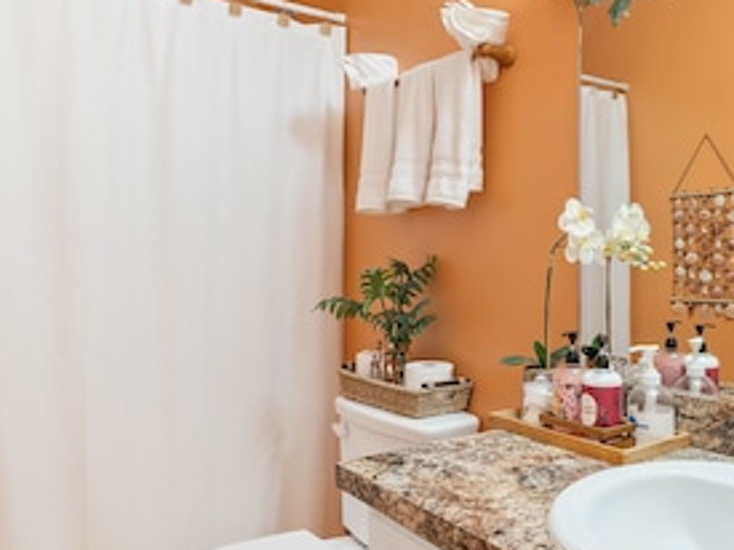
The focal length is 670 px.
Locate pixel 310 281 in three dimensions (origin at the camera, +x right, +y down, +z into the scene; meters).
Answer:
(-0.15, 0.02, 2.30)

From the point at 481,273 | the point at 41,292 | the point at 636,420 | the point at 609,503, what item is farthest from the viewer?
the point at 41,292

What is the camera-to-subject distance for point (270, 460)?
2.27m

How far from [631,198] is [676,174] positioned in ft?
0.35

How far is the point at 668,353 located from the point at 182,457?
1511mm

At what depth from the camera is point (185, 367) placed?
2152 mm

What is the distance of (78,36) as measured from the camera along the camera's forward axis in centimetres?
201

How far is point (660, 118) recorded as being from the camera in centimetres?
117

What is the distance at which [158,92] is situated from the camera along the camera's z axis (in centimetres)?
211

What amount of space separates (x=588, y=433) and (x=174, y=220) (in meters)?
1.44

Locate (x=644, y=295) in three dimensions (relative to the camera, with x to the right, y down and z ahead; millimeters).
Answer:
(534, 38, 1199)

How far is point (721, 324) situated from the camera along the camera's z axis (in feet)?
3.50

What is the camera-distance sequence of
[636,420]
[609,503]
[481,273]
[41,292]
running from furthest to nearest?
[41,292], [481,273], [636,420], [609,503]

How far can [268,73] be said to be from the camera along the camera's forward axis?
2.22 meters

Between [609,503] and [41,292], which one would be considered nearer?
[609,503]

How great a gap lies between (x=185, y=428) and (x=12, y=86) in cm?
103

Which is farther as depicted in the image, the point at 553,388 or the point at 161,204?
the point at 161,204

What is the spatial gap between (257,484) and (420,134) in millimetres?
1236

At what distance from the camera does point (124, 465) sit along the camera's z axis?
2.09 m

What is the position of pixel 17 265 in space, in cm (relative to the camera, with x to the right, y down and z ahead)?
(-86, -3, 197)

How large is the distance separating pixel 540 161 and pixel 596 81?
8.9 inches

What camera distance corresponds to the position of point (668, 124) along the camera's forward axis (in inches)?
45.3
